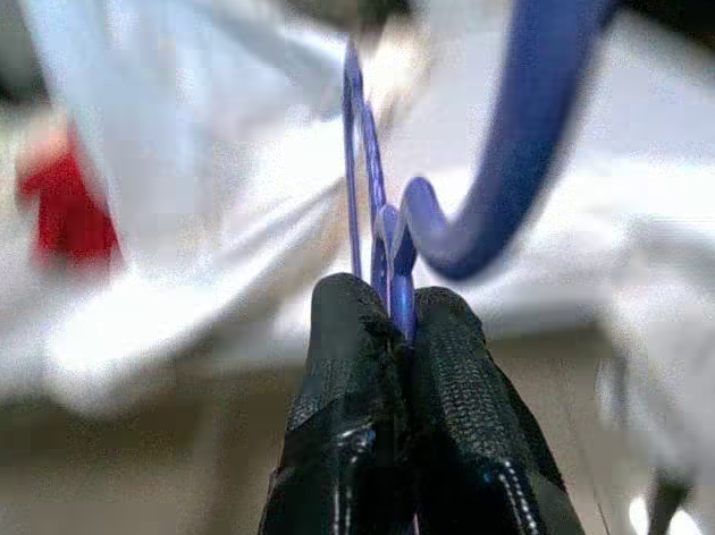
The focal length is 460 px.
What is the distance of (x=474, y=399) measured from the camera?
0.060 metres

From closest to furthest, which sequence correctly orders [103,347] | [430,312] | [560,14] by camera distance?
[560,14] < [430,312] < [103,347]

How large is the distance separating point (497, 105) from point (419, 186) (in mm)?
20

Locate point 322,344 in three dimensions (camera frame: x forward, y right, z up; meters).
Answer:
(0.071, -0.005, -0.012)

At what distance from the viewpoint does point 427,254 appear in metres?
0.066

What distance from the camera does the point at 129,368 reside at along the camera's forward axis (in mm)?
326

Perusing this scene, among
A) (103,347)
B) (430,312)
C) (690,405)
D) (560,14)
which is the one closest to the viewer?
(560,14)

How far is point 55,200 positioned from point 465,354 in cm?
47.3

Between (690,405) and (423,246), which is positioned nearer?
(423,246)

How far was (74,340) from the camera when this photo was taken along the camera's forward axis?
34.2 centimetres

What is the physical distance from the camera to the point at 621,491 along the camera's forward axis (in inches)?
32.31

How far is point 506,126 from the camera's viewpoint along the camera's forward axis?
0.178 feet

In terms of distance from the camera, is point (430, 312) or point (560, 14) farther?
point (430, 312)

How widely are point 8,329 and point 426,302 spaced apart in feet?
1.377

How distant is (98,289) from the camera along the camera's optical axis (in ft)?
1.253

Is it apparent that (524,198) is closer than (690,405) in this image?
Yes

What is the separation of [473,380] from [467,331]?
1.2 centimetres

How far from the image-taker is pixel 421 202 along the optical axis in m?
0.070

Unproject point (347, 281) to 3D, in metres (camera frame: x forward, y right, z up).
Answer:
(0.089, -0.002, -0.003)

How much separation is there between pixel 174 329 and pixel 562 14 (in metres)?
0.324

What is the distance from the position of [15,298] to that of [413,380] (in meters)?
0.458

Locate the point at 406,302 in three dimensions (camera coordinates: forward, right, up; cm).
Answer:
(8.1, 0.9, -0.6)

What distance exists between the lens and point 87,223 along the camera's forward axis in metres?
0.420
